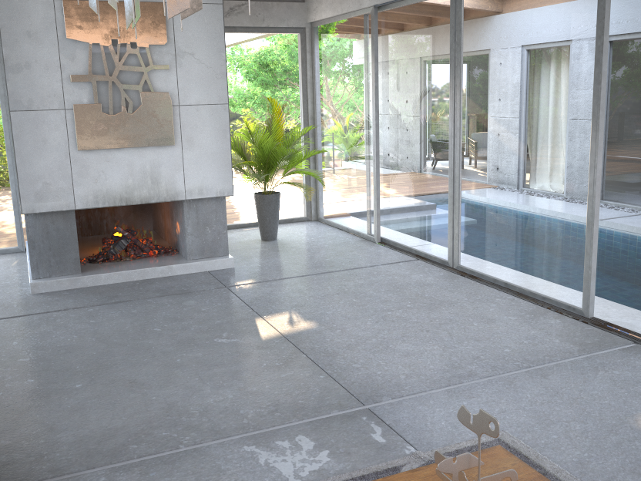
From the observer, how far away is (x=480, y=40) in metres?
6.18

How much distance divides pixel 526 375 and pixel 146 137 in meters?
4.21

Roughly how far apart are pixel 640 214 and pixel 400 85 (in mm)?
4313

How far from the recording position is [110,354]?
490 centimetres

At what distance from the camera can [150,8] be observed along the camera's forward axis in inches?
253

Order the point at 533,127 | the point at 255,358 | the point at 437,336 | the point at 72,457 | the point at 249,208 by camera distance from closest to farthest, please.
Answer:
the point at 72,457, the point at 255,358, the point at 437,336, the point at 533,127, the point at 249,208

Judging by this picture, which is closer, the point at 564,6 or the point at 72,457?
the point at 72,457

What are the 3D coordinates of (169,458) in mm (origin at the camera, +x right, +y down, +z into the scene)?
(-761, 1100, 3457)

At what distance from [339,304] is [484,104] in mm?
2261

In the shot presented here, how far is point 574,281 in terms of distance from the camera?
5439mm

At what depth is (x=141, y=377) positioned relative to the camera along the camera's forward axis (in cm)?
448

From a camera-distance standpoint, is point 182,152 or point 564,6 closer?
point 564,6

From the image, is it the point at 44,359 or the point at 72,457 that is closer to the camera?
the point at 72,457

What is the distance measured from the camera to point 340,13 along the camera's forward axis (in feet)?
27.4

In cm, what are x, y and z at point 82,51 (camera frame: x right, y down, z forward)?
(-220, -174, 630)

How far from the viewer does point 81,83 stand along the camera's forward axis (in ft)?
20.8

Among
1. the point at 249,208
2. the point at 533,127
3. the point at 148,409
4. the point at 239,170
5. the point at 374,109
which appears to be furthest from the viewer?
the point at 249,208

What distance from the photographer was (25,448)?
11.8 ft

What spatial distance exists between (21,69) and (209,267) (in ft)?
8.50

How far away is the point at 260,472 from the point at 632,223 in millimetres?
7235

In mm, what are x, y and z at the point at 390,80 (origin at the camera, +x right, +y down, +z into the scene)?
(796, -1805, 7705)

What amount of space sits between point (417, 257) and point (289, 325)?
2471 millimetres

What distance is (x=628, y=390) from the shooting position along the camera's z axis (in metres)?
4.07
